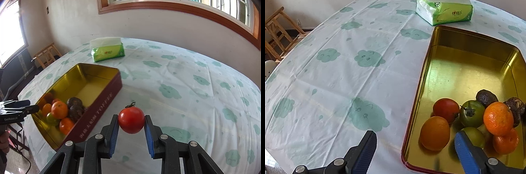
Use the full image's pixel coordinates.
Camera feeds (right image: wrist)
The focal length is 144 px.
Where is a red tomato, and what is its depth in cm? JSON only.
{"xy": [446, 107], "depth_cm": 17.2}
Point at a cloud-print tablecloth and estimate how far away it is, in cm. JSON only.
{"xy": [334, 77], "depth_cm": 22.9}
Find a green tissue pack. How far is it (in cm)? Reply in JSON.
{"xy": [444, 7], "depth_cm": 29.7}
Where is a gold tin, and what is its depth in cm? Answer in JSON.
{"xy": [463, 68], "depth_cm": 24.6}
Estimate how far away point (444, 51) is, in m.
0.266
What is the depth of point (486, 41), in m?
0.238
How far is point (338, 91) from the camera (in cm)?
21.2
